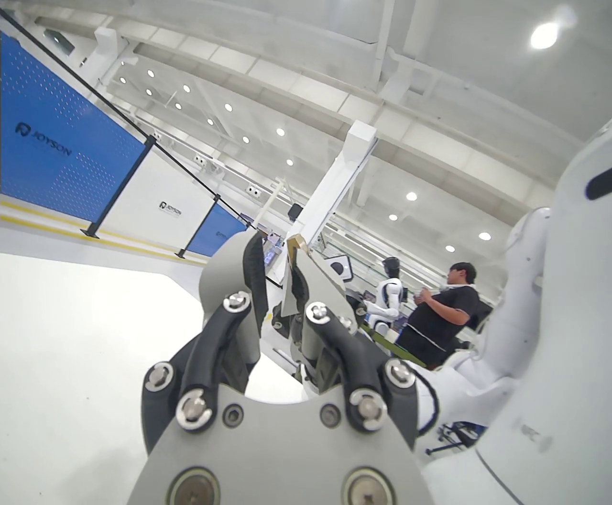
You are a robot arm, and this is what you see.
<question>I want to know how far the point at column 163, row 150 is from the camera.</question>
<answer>2.380m.</answer>
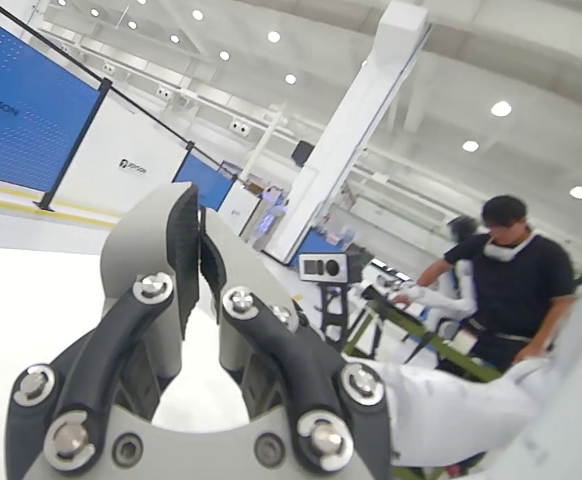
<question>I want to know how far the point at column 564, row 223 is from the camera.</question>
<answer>5.772m.</answer>
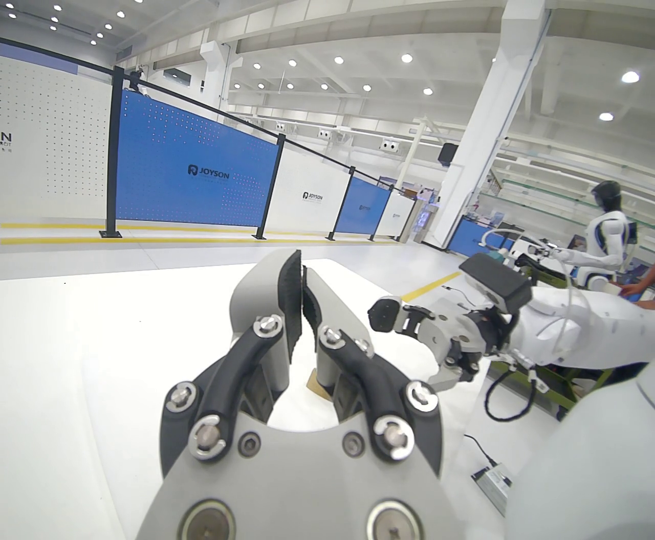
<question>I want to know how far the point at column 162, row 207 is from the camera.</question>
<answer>2.039m.</answer>
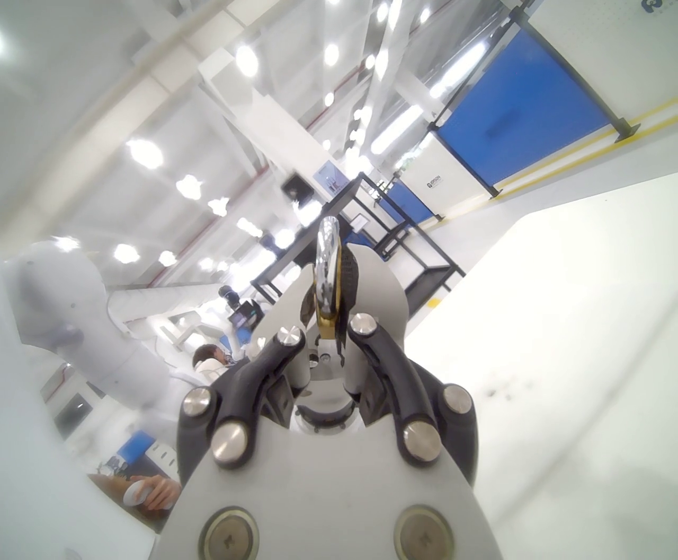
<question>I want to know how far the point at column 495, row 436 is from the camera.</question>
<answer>0.266m.</answer>
